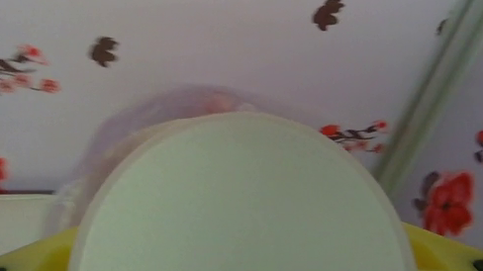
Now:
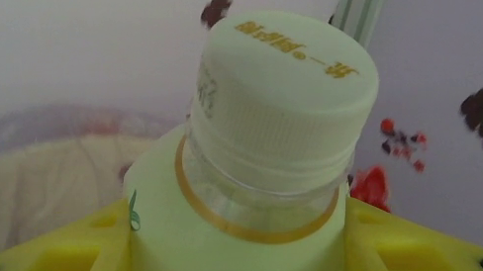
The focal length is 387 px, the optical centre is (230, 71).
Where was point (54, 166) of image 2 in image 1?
hidden
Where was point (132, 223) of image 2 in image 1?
moved
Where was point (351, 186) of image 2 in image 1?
[437, 183]
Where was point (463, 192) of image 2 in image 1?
out of view
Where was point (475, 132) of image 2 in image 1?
out of view
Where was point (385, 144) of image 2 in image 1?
[478, 154]
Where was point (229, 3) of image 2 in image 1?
[340, 6]
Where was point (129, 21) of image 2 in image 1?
[249, 18]
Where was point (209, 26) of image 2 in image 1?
[319, 25]
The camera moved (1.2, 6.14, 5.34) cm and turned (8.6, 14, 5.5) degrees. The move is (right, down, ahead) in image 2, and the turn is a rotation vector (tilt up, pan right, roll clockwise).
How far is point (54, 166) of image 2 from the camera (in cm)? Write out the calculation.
Same point in image 1: hidden, so can't triangulate
Depth by eye ≈ 33.7 cm
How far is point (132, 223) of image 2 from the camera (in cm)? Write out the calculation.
Same point in image 1: it moved, so can't triangulate
Depth by eye ≈ 7.6 cm
